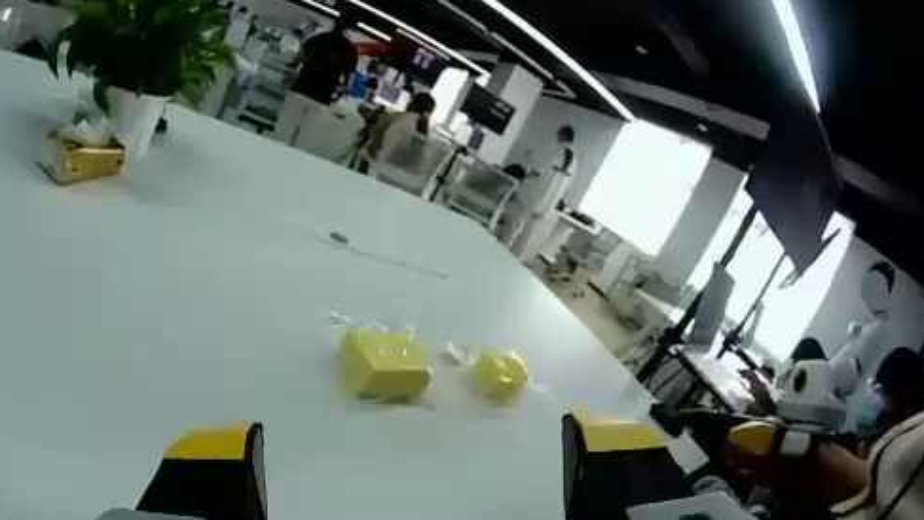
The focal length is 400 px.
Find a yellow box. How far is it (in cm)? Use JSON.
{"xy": [388, 369], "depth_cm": 40.9}
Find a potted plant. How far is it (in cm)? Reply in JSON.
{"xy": [150, 46], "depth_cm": 48.3}
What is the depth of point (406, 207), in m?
1.22
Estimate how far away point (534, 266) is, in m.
4.86
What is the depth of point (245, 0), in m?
5.37
